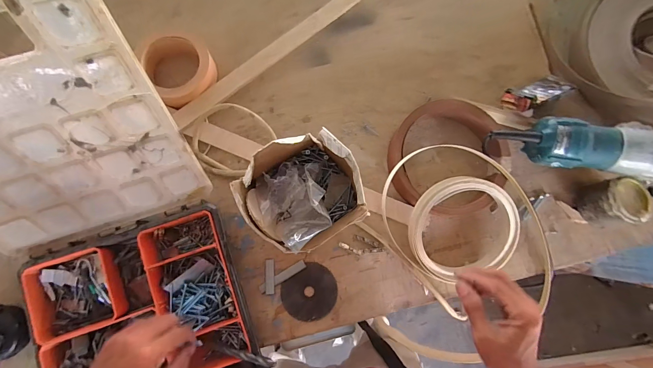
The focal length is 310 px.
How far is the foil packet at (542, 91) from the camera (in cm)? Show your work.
Endpoints: (501, 104), (571, 83)
True size ~ 12.5 cm
Size in the image = sqrt((571 - 501)**2 + (104 - 83)**2) = 73 px
Depth = focal length * true size / size in the image = 310 * 12.5 / 73 = 53.1 cm
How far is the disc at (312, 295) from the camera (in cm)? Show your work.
Endpoints: (308, 261), (308, 322)
True size ~ 9.7 cm
Size in the image = 322 - 261 = 61 px
Depth = focal length * true size / size in the image = 310 * 9.7 / 61 = 49.3 cm
